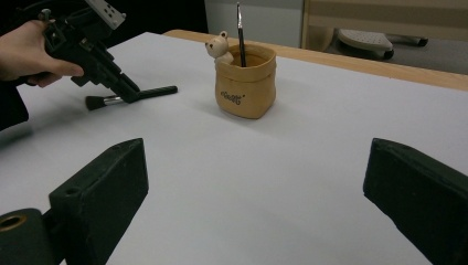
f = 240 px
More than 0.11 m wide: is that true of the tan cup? no
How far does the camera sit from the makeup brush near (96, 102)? 0.391 m
